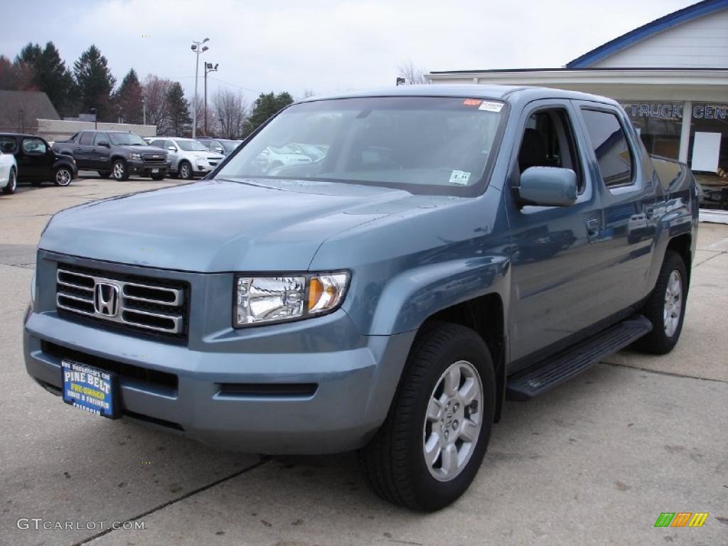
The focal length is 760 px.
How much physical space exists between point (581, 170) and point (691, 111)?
14.7 m

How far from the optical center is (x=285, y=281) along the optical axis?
9.02 feet

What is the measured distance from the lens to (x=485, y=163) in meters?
3.69

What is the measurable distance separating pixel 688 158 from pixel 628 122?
13432mm

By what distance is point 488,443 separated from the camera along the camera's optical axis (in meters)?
3.66

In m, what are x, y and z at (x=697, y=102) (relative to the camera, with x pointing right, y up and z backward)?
(7.62, 3.89, -17.27)

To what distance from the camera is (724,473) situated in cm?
369

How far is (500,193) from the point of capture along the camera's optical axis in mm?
3584

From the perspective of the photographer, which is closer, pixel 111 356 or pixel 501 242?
pixel 111 356

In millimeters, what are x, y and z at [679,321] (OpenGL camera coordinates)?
(2520, -389, -6047)

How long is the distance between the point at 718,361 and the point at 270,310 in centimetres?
427

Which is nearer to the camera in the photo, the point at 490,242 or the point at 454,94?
the point at 490,242

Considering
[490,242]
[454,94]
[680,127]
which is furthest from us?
[680,127]

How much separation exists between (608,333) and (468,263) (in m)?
2.19

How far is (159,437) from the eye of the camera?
13.1 feet

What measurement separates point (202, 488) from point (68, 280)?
1.10 metres

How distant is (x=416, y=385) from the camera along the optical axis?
2.95 metres

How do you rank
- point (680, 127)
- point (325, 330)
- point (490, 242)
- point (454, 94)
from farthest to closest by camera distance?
point (680, 127) → point (454, 94) → point (490, 242) → point (325, 330)

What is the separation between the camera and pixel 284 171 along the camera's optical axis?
4.20 meters

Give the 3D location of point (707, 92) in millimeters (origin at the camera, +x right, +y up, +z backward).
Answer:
(7646, 4025, -16828)

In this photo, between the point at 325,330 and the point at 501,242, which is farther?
the point at 501,242

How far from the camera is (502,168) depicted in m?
3.66

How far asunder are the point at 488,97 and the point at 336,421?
2112mm
